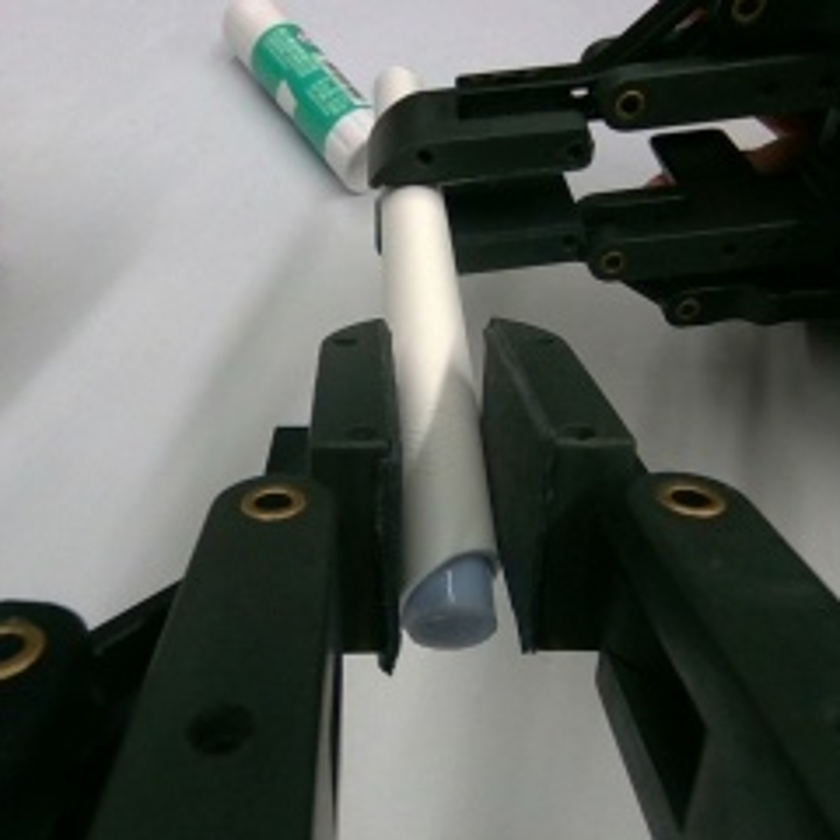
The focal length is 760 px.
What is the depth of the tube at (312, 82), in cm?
27.1
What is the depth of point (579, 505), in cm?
8.0
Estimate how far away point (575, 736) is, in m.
0.174
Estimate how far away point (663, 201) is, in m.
0.154
